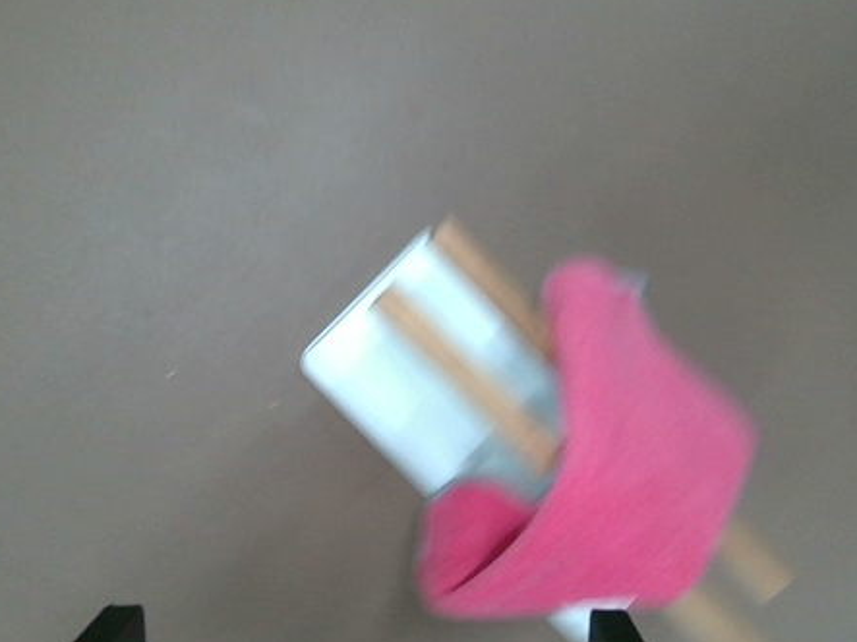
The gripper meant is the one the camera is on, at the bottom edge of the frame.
Query: how far do the fingers have to go forward to get to the towel at column 647, row 447
[A] 4.2 cm [B] 15.2 cm [C] 8.0 cm [D] 2.2 cm
Result: B
Query: How far must I push the gripper forward so the fingertips line up with the rack at column 393, row 385?
[A] 45.4 cm [B] 25.4 cm
Result: B
Query: How far is the towel at column 647, row 447 laterally from where the fingertips are?
[A] 10.6 cm left [B] 10.6 cm right
Result: B
Query: I'm the arm. In my wrist camera, how far is the towel at column 647, row 447 above or below where I'm pointing?
Result: 0.2 cm up
Query: Does pointing the jaws straight at the rack at column 393, row 385 require an upward or a downward shift in the gripper camera image?
[A] up [B] down
Result: A
